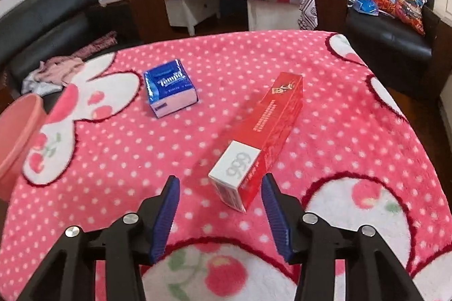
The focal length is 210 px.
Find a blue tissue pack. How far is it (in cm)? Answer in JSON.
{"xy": [171, 91], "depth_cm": 21.8}
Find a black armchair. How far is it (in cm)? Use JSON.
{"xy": [380, 35], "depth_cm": 72.4}
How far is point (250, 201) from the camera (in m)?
0.15
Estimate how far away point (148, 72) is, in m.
0.25
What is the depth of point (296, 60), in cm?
27.3
